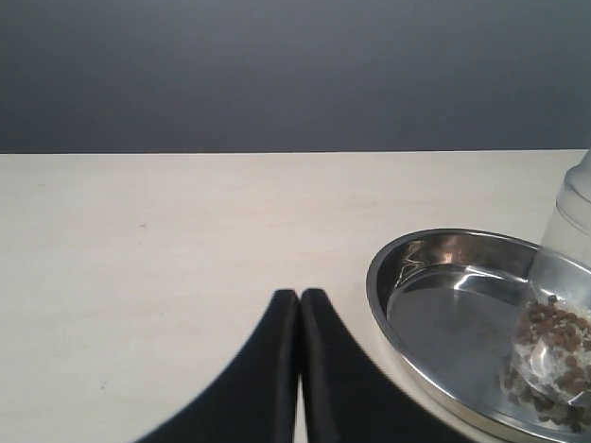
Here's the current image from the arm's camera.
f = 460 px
Query: Which sits in front relative to the camera, the spot at pixel [246, 228] or the spot at pixel [117, 313]?
Result: spot at pixel [117, 313]
Query: Where along the depth axis is the steel dish at [437, 306], counting from the camera (centimeters)?
Result: 42.8
Query: Determine whether the spot at pixel [138, 377] is located at a distance greater than 20 centimetres from the camera. Answer yes or no.
Result: Yes.
Query: the spot at pixel [291, 351] vs the spot at pixel [468, 356], which is further away
Result: spot at pixel [468, 356]
Query: From where the camera stands, is the spot at pixel [330, 432] or the spot at pixel [269, 334] closer?
Result: spot at pixel [330, 432]
